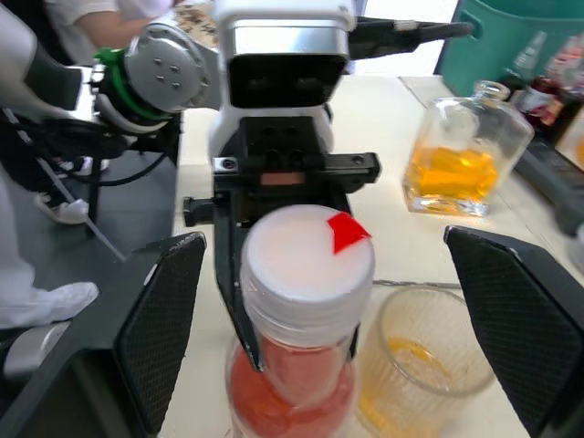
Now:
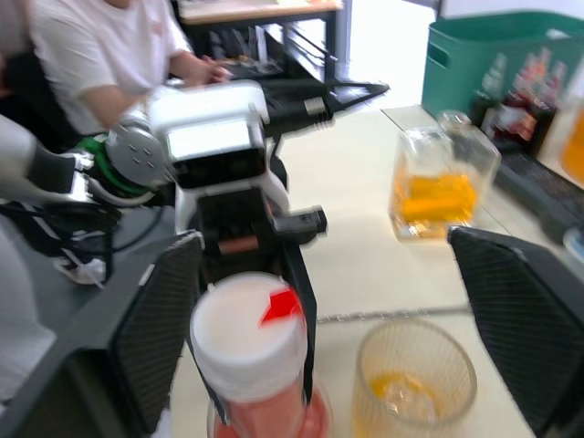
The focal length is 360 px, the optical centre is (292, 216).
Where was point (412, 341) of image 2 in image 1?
[430, 311]
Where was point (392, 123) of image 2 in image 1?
[409, 92]
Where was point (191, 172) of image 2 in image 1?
[246, 83]
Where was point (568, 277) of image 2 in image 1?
on the gripper
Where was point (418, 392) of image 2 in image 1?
[427, 362]
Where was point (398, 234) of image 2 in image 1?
[410, 205]
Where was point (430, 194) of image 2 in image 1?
[450, 167]
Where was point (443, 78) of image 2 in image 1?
[471, 49]
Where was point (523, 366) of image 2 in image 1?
on the gripper
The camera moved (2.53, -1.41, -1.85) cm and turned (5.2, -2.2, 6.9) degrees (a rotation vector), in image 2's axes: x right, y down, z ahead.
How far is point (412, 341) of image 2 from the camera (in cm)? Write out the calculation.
Same point in image 1: (430, 311)
Lens distortion: small
Corrected for the turn = (430, 311) rotated by (-5.2, 2.2, -6.9) degrees = (463, 330)
Parallax in x = 463 - 412 = 51 px
Pixels from centre = 463 - 292 = 171 px
Depth = (focal length × move right - pixels from centre × move ahead) / parallax = (360 × 2.53 - 171 × (-1.85)) / 51 = (910.8 - (-316.35)) / 51 = 1227.15 / 51 = 24.1 cm
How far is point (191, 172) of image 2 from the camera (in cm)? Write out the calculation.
Same point in image 1: (246, 83)
Lens distortion: small
Corrected for the turn = (246, 83) rotated by (-5.2, 2.2, -6.9) degrees = (248, 125)
Parallax in x = 248 - 191 = 57 px
Pixels from centre = 248 - 292 = -44 px
Depth = (focal length × move right - pixels from centre × move ahead) / parallax = (360 × 2.53 - (-44) × (-1.85)) / 57 = (910.8 - 81.4) / 57 = 829.4 / 57 = 14.6 cm
